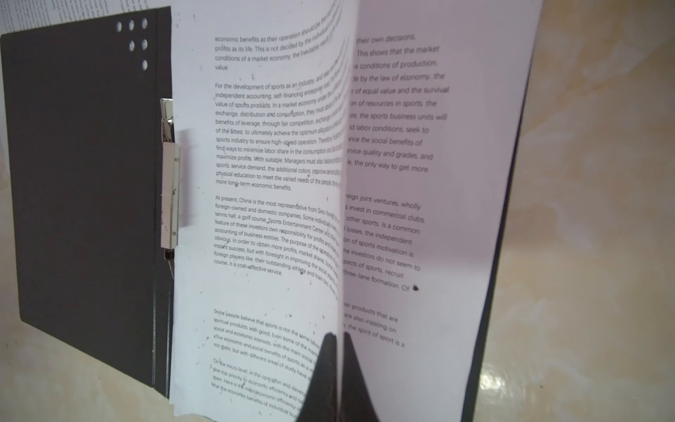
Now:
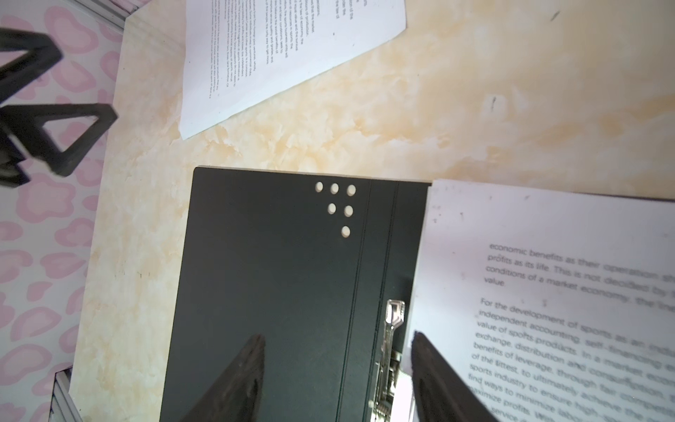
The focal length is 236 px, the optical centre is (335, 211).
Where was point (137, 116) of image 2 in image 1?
out of view
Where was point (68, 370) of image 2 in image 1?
out of view
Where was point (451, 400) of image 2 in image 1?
on the gripper
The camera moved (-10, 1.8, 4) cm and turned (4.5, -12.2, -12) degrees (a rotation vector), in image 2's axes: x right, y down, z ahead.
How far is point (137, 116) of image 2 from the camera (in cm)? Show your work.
In image 1: out of view, so can't triangulate
Depth ≈ 39.6 cm
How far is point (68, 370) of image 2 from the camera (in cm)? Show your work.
In image 1: out of view, so can't triangulate
Depth ≈ 52.0 cm
